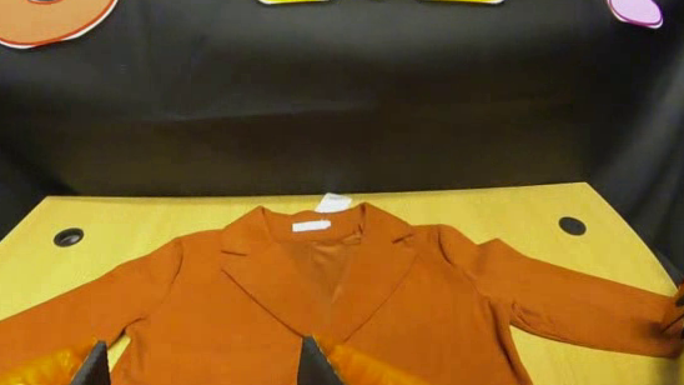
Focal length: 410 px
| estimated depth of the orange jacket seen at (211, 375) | 33.2 centimeters |
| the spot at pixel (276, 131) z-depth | 54.8 centimeters |
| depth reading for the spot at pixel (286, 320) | 40.7 centimeters |
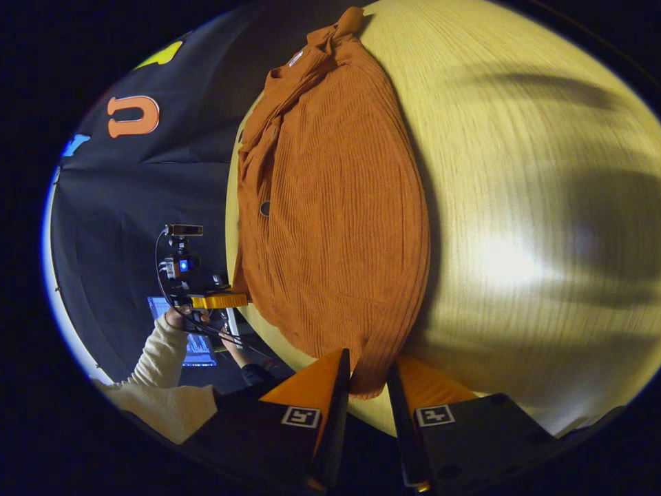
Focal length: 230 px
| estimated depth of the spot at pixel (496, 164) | 7.9 centimeters |
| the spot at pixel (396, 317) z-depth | 11.0 centimeters |
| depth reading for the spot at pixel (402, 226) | 11.6 centimeters |
